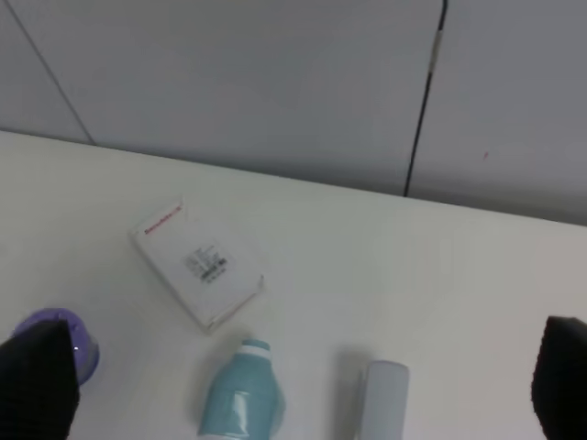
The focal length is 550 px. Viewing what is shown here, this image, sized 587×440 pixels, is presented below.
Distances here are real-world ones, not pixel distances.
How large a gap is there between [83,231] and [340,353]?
0.33 metres

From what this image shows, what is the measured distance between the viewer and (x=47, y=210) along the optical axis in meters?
0.68

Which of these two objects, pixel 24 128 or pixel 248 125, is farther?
pixel 24 128

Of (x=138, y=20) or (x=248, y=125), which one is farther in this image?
(x=248, y=125)

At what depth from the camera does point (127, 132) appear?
695 mm

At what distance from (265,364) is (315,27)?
0.30 m

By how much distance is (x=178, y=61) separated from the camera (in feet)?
1.81

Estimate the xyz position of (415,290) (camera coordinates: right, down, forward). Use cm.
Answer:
(13.3, 7.1, 59.1)

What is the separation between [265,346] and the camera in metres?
0.51

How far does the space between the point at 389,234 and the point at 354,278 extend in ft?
0.22

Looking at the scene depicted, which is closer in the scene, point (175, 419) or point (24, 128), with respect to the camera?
point (175, 419)

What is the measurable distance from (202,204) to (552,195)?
401 millimetres

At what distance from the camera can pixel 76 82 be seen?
623 mm

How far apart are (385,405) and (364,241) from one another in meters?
0.21

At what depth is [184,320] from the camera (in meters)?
0.59

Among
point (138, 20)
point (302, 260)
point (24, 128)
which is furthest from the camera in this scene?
point (24, 128)

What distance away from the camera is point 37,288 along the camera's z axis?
24.52 inches

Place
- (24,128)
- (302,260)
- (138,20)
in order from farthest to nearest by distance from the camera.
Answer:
(24,128) → (302,260) → (138,20)

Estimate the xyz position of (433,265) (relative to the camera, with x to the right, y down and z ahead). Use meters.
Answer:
(0.155, 0.046, 0.604)

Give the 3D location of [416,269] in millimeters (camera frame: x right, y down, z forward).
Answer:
(137, 50, 603)

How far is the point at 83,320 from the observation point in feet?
1.97

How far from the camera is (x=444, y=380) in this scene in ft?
1.78

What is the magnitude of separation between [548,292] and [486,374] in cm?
11.4
